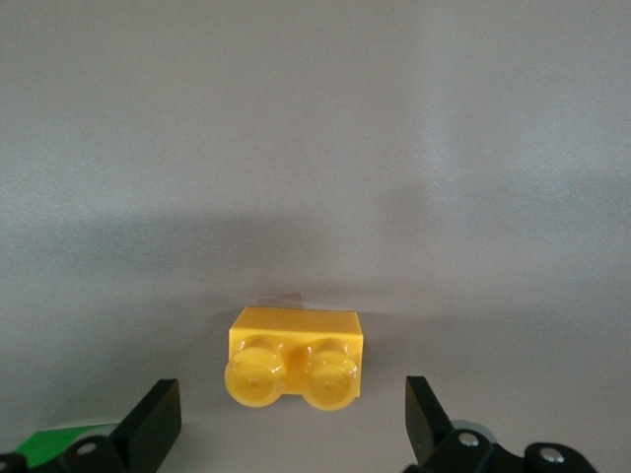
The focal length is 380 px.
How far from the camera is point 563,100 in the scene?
20.2 centimetres

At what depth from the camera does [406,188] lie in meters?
0.21

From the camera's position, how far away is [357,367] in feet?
0.57

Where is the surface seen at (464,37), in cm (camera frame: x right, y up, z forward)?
(7.6, 10.6, 19.8)

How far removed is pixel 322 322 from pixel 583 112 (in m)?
0.18

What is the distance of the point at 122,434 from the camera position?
4.49 inches

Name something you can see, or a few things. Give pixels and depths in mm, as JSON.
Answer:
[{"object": "yellow block", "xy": [296, 356], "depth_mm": 179}]

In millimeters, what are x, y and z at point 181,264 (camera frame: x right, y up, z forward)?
(-75, -13, 209)

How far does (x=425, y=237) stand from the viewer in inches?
8.21

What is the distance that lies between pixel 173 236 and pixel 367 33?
148 millimetres

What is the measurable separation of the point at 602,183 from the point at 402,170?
11.1cm

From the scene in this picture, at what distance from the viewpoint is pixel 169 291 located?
210mm

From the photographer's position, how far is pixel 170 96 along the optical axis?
199 mm

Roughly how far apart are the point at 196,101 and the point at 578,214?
0.706ft

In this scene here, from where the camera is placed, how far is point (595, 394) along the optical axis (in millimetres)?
218
